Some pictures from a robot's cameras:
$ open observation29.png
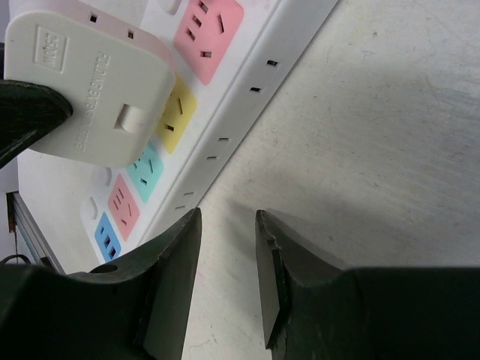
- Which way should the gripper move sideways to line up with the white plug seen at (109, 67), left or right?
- left
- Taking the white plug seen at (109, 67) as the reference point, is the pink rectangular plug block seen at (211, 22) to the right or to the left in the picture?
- right
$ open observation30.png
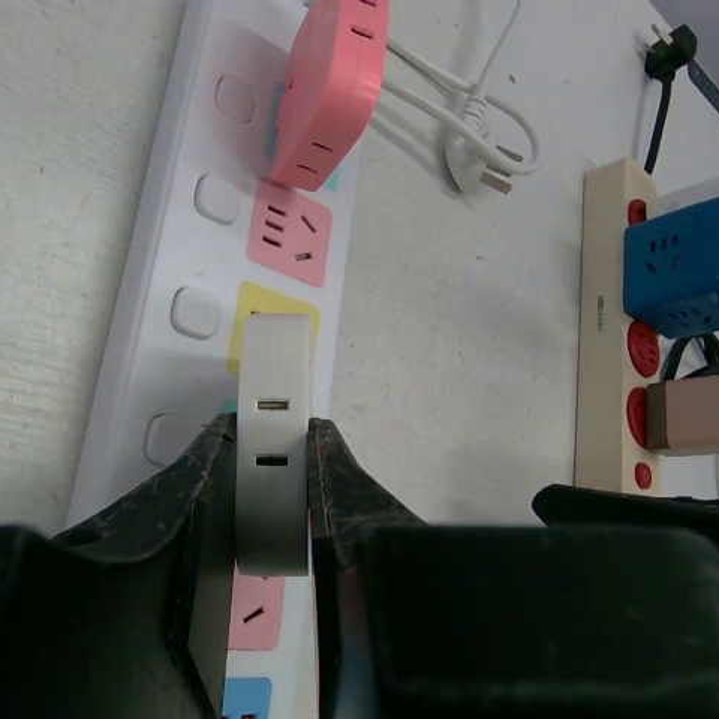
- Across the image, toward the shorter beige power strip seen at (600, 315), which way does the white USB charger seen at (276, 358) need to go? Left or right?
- right
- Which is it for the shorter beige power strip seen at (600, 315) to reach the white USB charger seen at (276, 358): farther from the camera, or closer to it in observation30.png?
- closer
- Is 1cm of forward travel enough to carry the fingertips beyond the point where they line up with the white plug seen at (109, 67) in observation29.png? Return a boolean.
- false
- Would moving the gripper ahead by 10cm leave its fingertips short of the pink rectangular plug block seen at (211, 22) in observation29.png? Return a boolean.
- false
